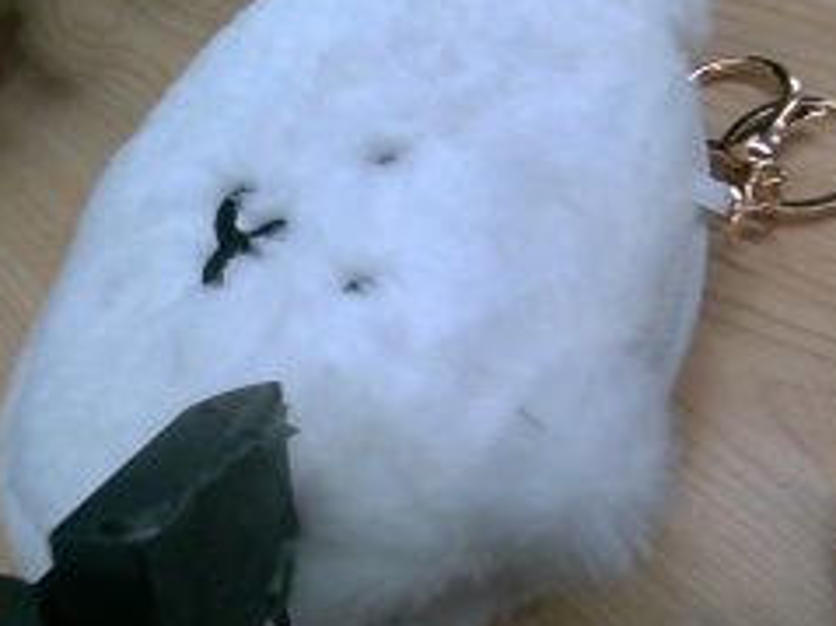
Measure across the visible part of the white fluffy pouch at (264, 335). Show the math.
Real size ≈ 9.9 cm
Endpoints: (29, 335), (687, 335)
Size in pixels = 687 - 29 = 658 px
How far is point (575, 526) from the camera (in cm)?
9.6
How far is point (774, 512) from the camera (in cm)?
11.6
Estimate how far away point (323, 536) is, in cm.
8.7
